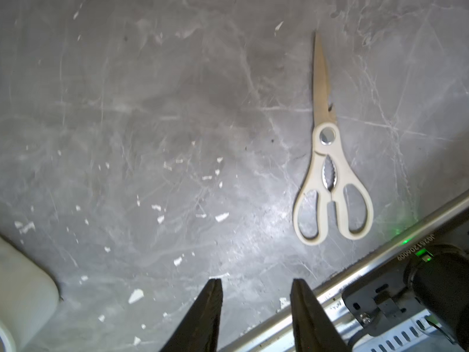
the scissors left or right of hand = right
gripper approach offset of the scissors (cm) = 12.8
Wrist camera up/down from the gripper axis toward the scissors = up
